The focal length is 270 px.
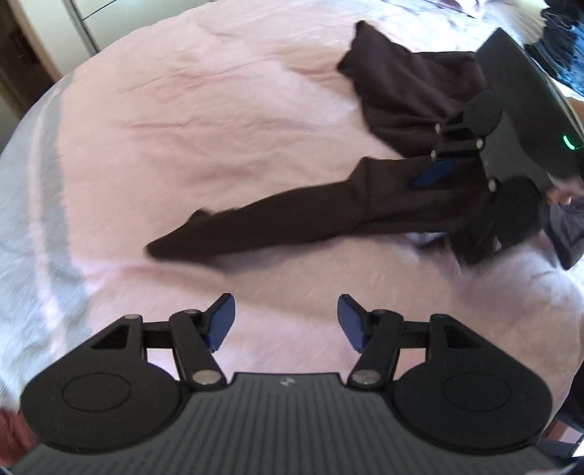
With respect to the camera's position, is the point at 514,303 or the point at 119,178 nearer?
the point at 514,303

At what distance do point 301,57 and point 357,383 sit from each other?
60.2 cm

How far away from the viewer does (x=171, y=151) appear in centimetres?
37.4

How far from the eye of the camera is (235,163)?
13.50 inches

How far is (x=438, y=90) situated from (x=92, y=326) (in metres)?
0.608

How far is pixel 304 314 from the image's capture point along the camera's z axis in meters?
0.231

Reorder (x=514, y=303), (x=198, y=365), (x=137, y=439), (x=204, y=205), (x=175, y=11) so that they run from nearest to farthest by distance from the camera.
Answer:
(x=137, y=439) → (x=198, y=365) → (x=514, y=303) → (x=204, y=205) → (x=175, y=11)

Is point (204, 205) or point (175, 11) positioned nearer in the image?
point (204, 205)

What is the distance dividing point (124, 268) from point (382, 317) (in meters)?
0.284

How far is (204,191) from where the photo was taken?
1.058 feet

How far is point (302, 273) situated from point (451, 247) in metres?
0.155

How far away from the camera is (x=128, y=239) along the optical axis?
0.294 m

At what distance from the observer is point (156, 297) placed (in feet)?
0.813

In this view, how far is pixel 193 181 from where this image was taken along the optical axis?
0.333 metres

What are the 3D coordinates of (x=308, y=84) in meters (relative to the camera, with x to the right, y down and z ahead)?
(0.036, -0.257, 0.423)

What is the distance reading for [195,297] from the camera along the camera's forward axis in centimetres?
24.7

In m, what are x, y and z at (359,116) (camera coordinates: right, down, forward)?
(0.106, -0.173, 0.369)

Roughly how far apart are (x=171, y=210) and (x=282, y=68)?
366 millimetres

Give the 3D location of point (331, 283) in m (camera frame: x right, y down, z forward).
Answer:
(0.040, 0.045, 0.243)

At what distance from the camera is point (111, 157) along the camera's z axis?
386mm

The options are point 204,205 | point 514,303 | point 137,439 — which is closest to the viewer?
point 137,439

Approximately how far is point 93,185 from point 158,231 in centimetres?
18.7

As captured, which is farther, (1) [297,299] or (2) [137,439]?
(1) [297,299]
